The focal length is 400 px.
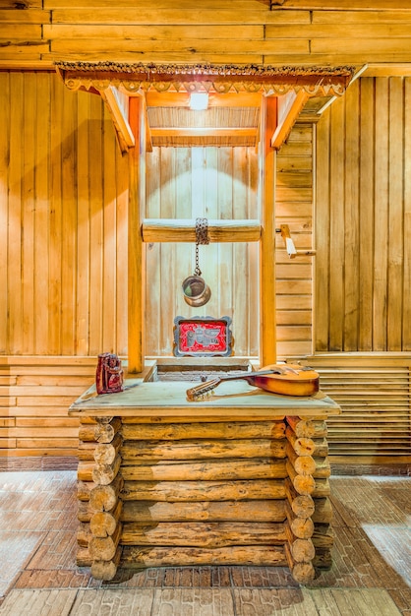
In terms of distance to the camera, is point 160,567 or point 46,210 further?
point 46,210

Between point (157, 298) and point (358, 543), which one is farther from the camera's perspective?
point (157, 298)

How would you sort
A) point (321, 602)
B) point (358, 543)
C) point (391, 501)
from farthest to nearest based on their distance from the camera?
point (391, 501) > point (358, 543) > point (321, 602)

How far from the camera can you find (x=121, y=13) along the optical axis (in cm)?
335

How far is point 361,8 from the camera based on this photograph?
3.40 metres

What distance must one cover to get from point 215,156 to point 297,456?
3.43 meters

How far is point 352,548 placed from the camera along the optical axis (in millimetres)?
3223

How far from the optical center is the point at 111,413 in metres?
2.71

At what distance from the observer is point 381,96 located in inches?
182

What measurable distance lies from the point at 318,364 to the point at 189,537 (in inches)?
94.7

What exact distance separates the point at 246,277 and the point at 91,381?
7.18 feet

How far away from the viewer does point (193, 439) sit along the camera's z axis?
3086 mm

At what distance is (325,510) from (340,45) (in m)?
3.82

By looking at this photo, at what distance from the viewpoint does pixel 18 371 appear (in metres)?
4.61

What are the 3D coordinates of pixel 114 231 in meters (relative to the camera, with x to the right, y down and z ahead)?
(-1.06, -0.89, 4.64)

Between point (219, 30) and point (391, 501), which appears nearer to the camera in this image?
point (219, 30)

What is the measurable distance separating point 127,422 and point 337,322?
2799 mm

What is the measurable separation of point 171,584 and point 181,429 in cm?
104

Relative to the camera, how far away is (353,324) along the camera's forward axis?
4688 mm

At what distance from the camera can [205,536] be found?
3.00 metres

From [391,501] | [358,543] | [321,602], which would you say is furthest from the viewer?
[391,501]

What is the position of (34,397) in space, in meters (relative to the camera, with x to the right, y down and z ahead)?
(-1.99, 1.04, 4.63)

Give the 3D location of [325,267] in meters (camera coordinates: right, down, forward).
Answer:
(1.41, -0.48, 4.65)
